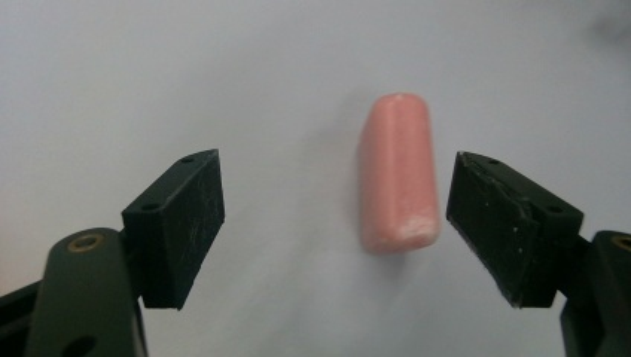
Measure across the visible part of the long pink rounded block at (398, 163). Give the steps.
Physical size: about 7.7 cm
Edge pixels: (397, 94), (401, 250)
Apparent size = sqrt((401 - 397)^2 + (250 - 94)^2) = 156 px
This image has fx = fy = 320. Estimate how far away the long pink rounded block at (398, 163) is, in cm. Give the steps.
Depth = focal length * physical size / apparent size = 320 * 7.7 / 156 = 15.8 cm
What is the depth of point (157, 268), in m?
0.075
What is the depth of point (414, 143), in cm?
15.4
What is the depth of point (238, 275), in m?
0.184
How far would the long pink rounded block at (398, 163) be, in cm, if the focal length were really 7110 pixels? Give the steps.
Depth = focal length * physical size / apparent size = 7110 * 7.7 / 156 = 350.9 cm
